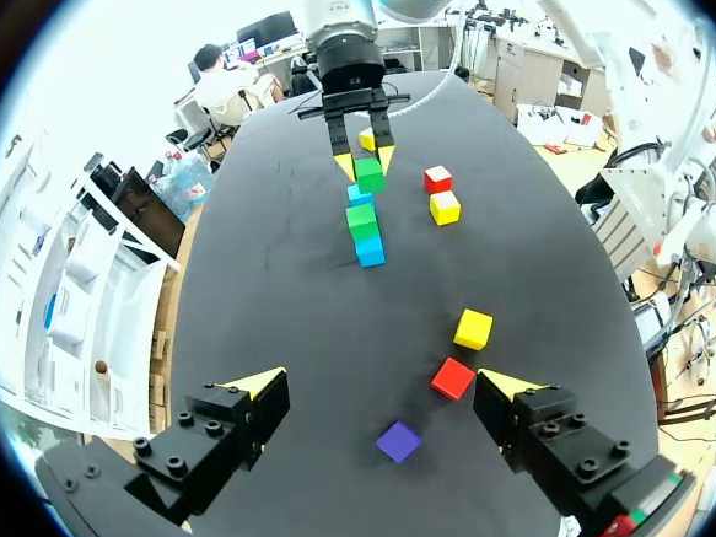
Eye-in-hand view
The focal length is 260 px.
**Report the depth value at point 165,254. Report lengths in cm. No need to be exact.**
About 138 cm.

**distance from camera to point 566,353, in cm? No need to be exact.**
21 cm or so.

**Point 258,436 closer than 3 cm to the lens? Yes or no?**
No.

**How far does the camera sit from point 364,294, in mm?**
About 303 mm from the camera.

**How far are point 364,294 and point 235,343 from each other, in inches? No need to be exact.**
Somewhere around 7 in.

